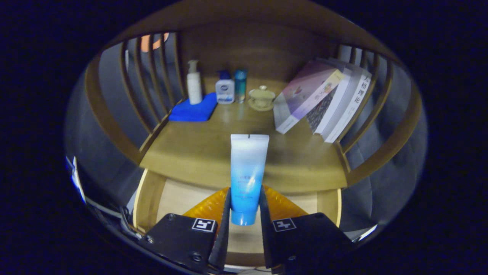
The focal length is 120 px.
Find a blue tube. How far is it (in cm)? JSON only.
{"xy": [248, 144], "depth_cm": 11.5}
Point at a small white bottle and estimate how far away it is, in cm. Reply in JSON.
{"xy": [224, 85], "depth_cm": 32.8}
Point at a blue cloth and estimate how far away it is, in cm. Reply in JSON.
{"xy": [187, 112], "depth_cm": 30.5}
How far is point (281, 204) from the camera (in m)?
0.091
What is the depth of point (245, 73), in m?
0.322
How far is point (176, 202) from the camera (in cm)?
25.0
